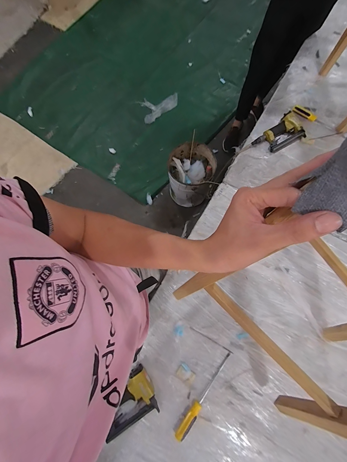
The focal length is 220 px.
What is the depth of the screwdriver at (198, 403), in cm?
69.5
